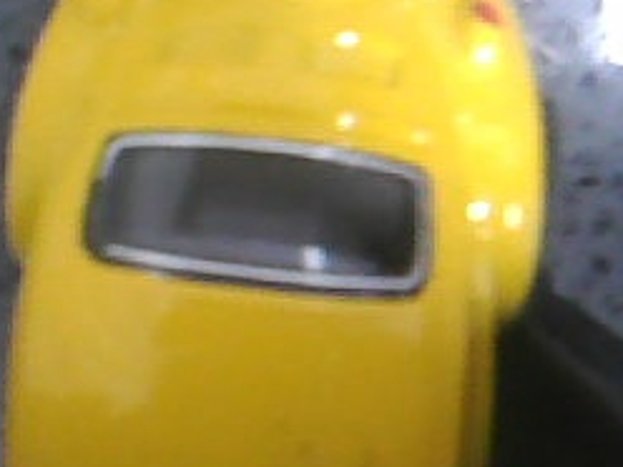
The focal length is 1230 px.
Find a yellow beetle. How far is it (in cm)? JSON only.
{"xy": [277, 156], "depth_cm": 8.4}
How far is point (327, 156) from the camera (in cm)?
8.4
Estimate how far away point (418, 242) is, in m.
0.084
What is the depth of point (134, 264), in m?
0.083
